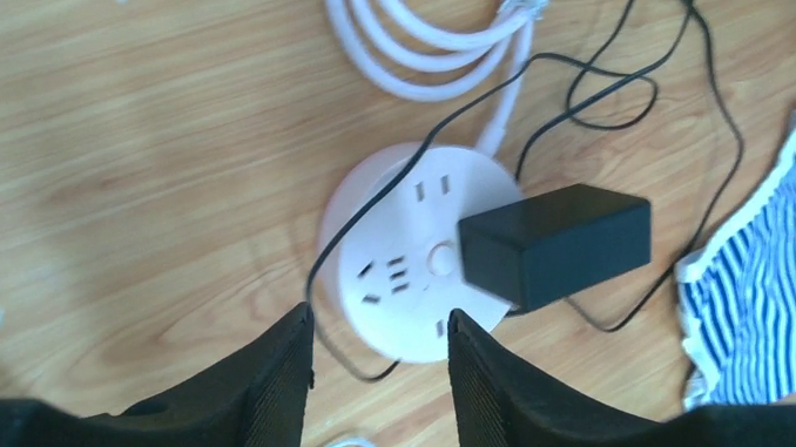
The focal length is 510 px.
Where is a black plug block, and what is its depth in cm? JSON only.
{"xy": [550, 244], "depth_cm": 19.4}
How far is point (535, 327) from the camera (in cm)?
30.5
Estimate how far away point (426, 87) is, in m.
0.232
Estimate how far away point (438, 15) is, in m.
0.231
